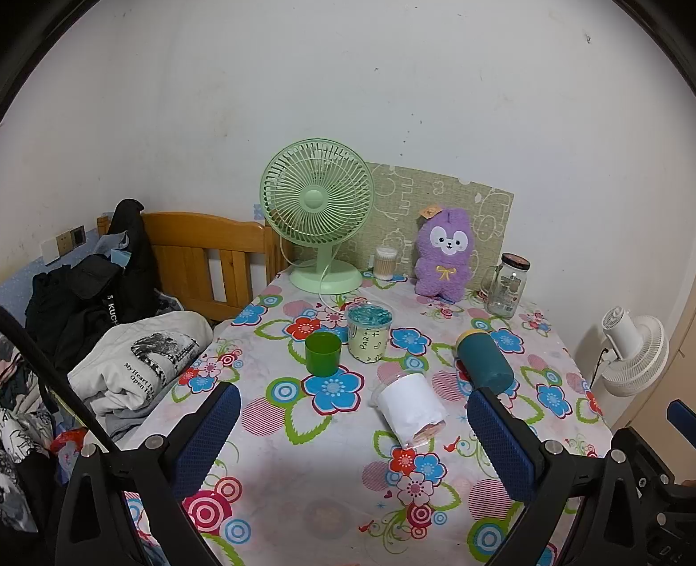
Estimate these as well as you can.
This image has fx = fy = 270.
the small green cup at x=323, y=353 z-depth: 387 mm
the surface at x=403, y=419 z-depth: 252 mm
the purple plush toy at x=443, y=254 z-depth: 592 mm
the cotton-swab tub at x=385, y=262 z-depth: 676 mm
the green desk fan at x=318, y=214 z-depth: 489 mm
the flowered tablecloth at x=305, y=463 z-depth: 246 mm
